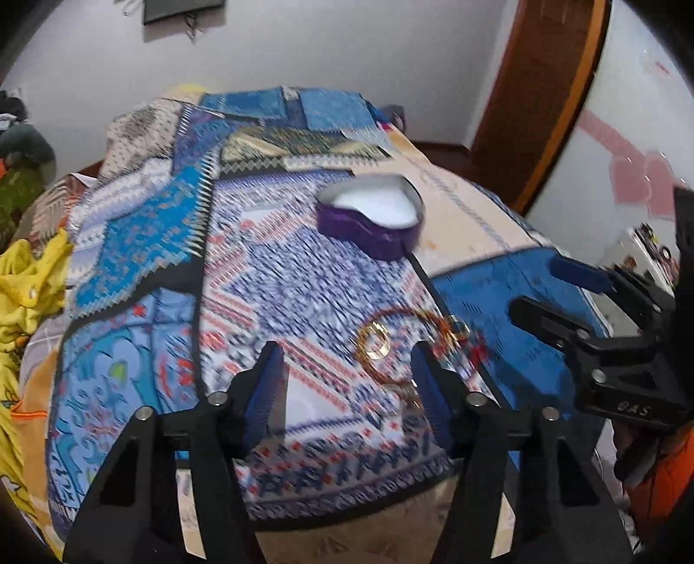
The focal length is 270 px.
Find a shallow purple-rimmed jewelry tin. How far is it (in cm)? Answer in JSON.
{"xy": [384, 243], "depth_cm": 20.9}
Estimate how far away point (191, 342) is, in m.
0.130
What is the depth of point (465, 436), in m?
0.063
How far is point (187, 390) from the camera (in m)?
0.114
